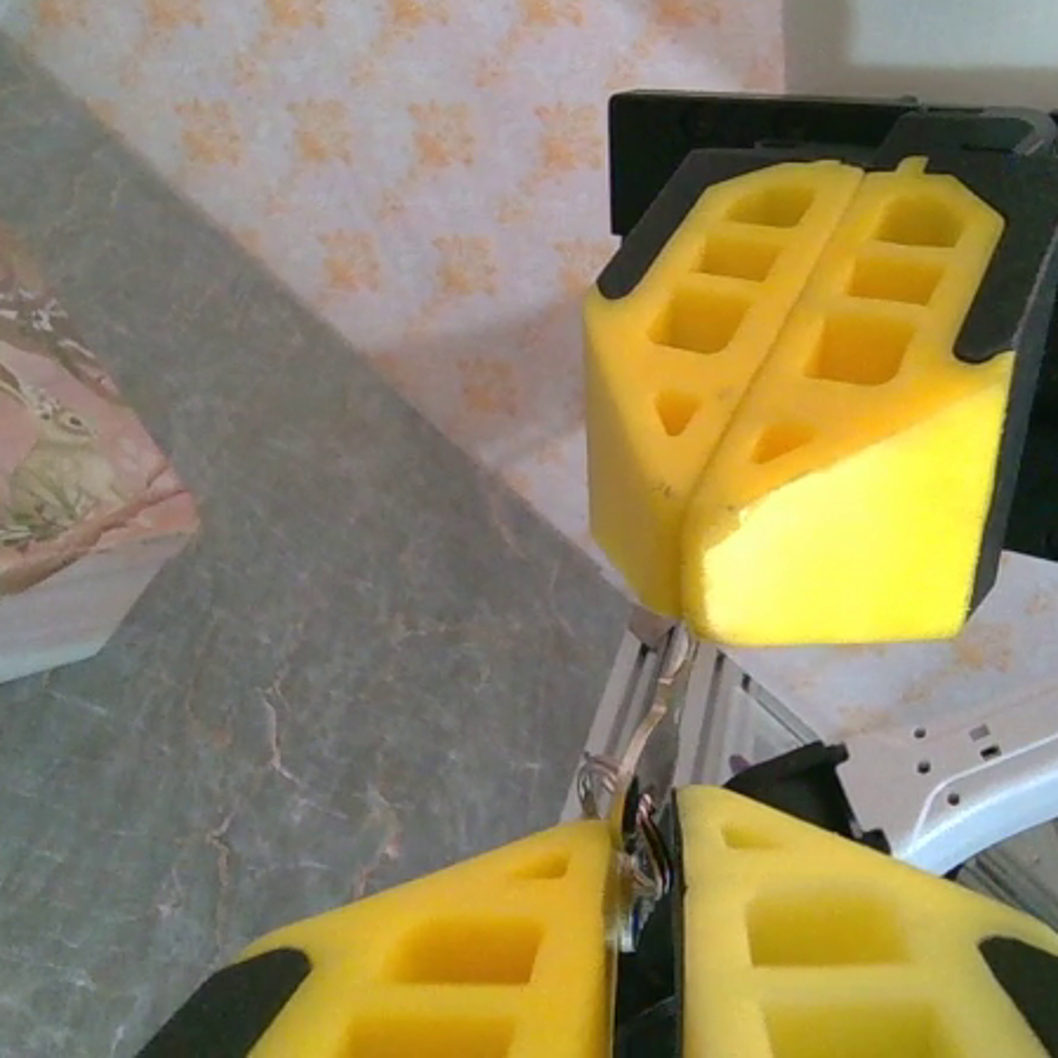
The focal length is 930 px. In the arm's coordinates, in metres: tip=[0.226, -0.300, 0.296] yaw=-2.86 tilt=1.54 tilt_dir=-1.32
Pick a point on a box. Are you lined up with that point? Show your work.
Box: at (38, 505)
Where the gripper would land if it went straight down: below the image
Error right in the image ≈ -0.104 m
Error up in the image ≈ 0.204 m
Image right, in the arm's axes = (cos(yaw), sin(yaw)) = (cos(-2.86), sin(-2.86)) = (-0.961, -0.278)
Image up, in the arm's axes = (-sin(yaw), cos(yaw)) = (0.278, -0.961)
Move = error right × image right + error up × image up = -0.104 × (-0.961, -0.278) + 0.204 × (0.278, -0.961) = (0.157, -0.167) m
Goal = tip + move = (0.226, -0.300) + (0.157, -0.167) = (0.383, -0.467) m
Distance to move = √(0.157² + (-0.167)²) = 0.229 m
Lined up (within 0.02 m)? 0.229 ≥ 0.02, so no
